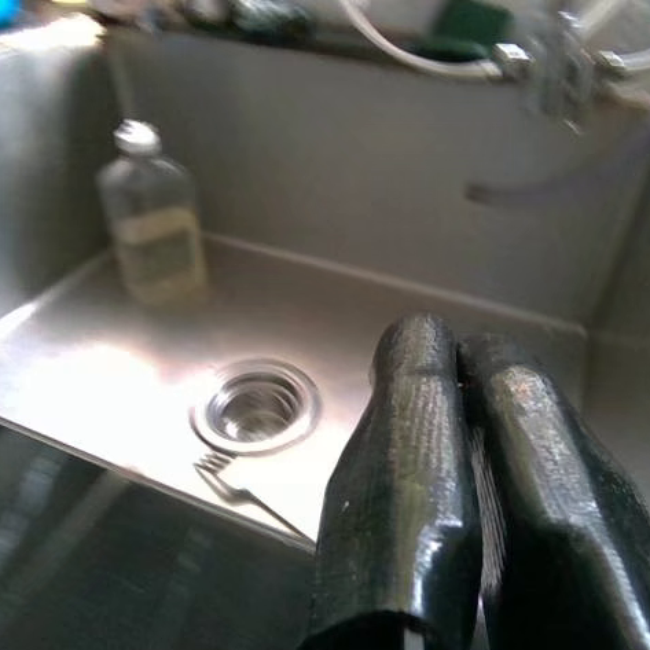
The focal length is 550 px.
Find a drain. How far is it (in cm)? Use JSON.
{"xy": [263, 404], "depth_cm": 47.9}
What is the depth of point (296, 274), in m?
0.61
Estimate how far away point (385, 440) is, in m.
0.06
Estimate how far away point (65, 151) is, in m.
0.53
